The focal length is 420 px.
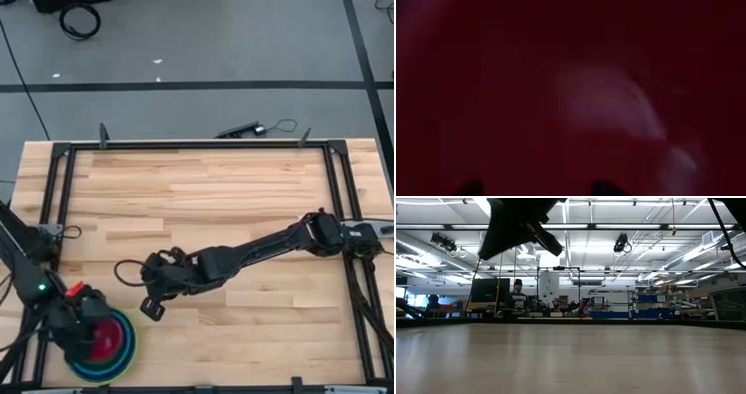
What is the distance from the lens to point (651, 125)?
16.2 cm

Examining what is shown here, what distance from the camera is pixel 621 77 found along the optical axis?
158mm

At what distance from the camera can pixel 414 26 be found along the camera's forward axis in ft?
0.328

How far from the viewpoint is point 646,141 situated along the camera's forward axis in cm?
16.2

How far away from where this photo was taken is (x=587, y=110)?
0.154m

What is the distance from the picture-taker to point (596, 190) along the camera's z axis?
10.0cm

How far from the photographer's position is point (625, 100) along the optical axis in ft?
0.522

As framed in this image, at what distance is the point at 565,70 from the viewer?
15.0cm
